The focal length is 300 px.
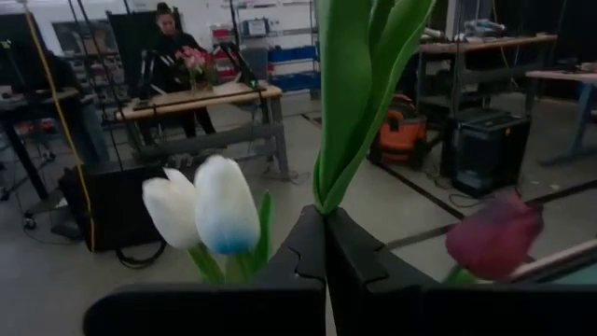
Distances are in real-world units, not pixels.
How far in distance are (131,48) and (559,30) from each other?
489.3 centimetres

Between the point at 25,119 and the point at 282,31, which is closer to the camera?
the point at 25,119

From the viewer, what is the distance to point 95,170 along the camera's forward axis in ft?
6.315

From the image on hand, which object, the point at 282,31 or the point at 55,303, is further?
the point at 282,31

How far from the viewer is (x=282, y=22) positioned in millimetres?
5040

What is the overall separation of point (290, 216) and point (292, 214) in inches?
0.87

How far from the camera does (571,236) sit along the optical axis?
1.832 metres

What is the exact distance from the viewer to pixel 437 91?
12.720 ft

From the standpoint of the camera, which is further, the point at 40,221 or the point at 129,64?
the point at 129,64

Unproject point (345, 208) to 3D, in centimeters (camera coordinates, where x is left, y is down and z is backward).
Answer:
(-35.7, 29.9, -238.5)

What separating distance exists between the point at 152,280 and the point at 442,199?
6.959ft

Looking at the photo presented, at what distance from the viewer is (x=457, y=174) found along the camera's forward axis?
2.467 m

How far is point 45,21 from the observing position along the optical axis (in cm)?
294.5

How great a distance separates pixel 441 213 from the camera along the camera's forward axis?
86.19 inches

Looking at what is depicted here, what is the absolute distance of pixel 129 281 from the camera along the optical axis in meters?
1.797

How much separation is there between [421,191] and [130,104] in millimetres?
2494

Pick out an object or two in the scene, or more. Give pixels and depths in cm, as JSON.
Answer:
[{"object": "green stem", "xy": [359, 84], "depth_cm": 9.4}]

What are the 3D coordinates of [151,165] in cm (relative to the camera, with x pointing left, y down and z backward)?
(96.4, -3.3, -194.9)
